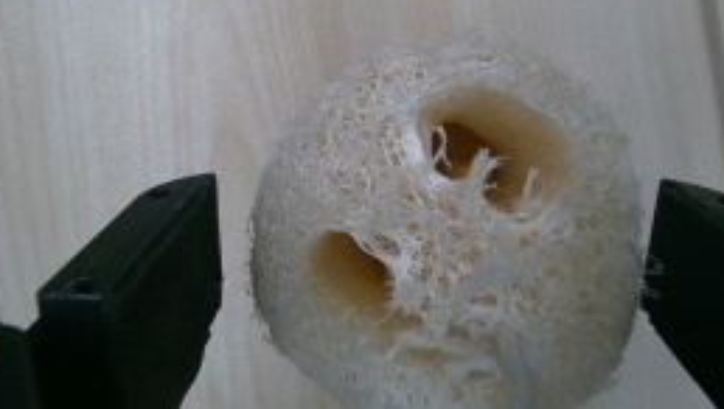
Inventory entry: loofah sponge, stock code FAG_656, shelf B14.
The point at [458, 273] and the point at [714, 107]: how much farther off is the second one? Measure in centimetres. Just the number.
8
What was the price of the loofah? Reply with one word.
Unknown
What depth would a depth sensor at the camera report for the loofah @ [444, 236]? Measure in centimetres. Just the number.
9
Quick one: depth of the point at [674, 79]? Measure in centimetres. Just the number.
17
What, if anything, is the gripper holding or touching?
It doesn't clearly have hold of anything, though a loofah sits between its jaws.
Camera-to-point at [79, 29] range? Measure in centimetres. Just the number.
17
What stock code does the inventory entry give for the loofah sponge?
The stock code given is FAG_656.
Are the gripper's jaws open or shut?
Open, spread apart
